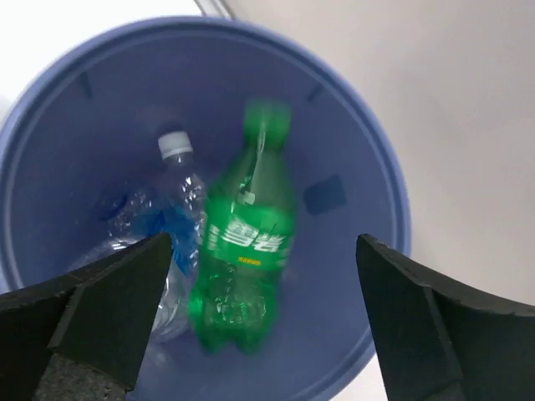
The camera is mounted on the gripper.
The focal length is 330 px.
Prompt: Is the bin near (84, 127) located on the left relative to the gripper in this image?
Response: yes

Prompt: If the hand keeps moving straight where it points, how far until the fingertips are level with the bin near (84, 127)? Use cm. Leave out the unit.
Response: 8.7

